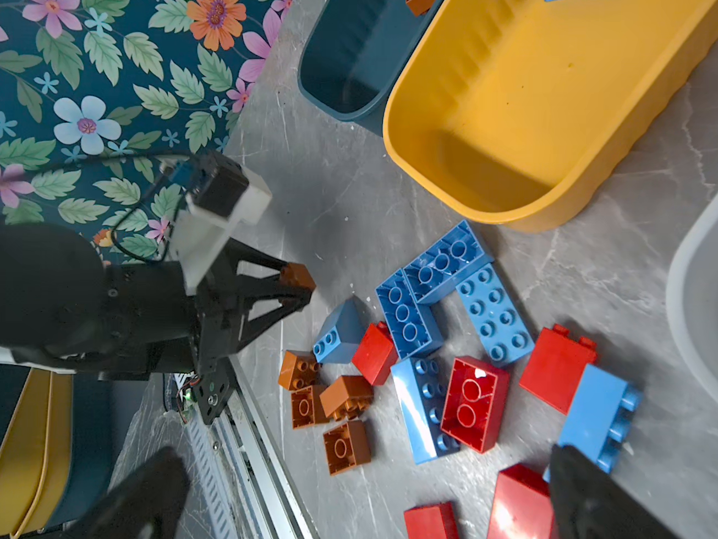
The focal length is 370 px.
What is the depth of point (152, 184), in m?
0.733
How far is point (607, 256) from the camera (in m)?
0.229
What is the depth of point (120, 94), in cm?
63.7
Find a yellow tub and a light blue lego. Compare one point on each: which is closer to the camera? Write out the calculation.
Yellow tub: at (532, 88), depth ≈ 28.2 cm
Light blue lego: at (502, 331), depth ≈ 25.2 cm
Comparison: 25.2 < 28.2
Closer to the camera: light blue lego
